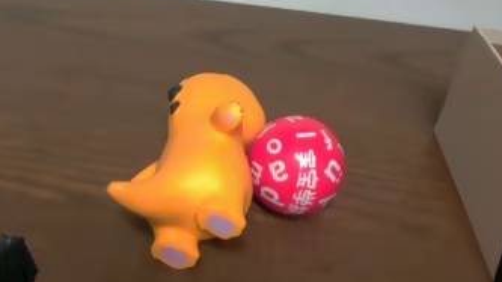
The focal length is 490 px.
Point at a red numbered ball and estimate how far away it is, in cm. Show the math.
Location: (297, 157)
Edge pixels: (289, 116), (306, 213)
Size in the image = sqrt((306 - 289)^2 + (213 - 116)^2) = 98 px
True size ≈ 6.0 cm
Distance from the camera = focal length * true size / size in the image = 490 * 6.0 / 98 = 30.0 cm
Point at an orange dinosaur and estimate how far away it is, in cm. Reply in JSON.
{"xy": [189, 193], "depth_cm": 25.3}
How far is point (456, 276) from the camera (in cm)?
30.0
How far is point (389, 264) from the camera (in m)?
0.302
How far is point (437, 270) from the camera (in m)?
0.302
